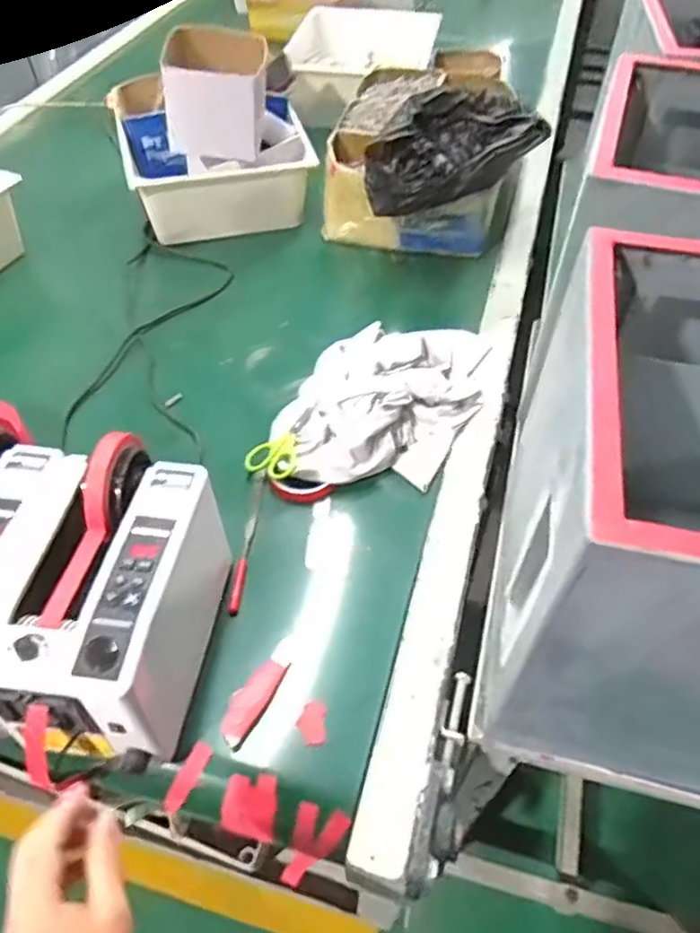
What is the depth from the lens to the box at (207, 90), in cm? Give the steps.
Edge pixels: (200, 25), (200, 173)
True size across the line of sight ≈ 21.8 cm
Apparent size = 173 - 25 = 148 px
Focal length ≈ 670 px
Depth = focal length * true size / apparent size = 670 * 21.8 / 148 = 98.7 cm
